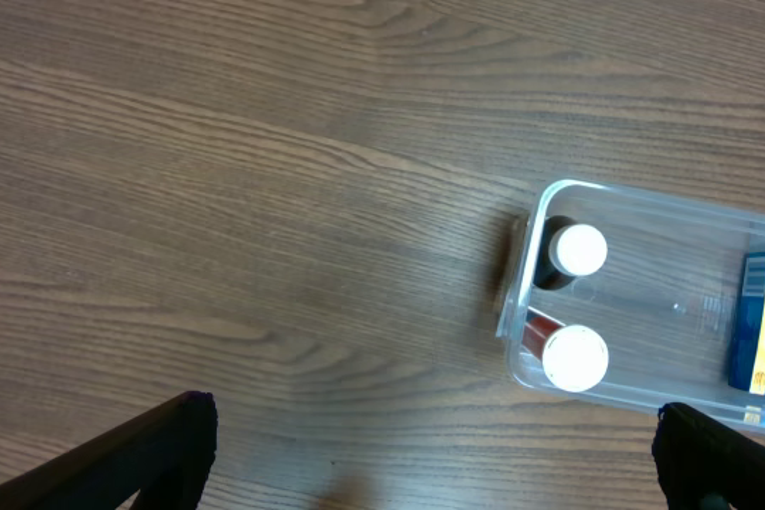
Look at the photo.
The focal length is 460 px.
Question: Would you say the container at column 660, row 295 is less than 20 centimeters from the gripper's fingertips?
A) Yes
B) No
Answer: B

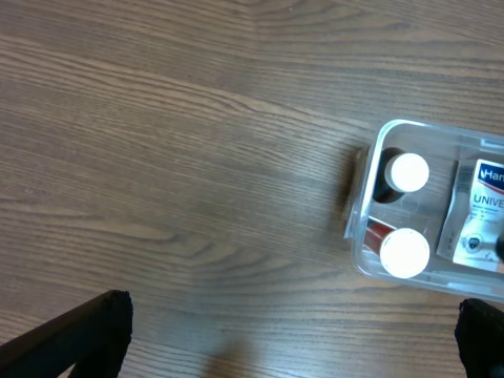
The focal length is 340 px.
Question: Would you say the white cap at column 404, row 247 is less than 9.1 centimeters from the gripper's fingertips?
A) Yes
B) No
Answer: B

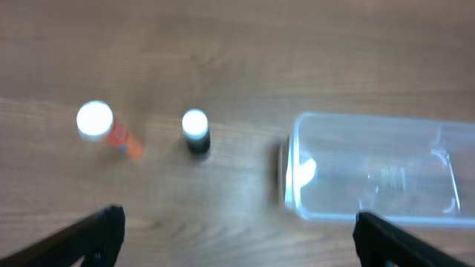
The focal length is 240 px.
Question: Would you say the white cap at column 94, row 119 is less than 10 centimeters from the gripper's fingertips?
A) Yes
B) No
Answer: B

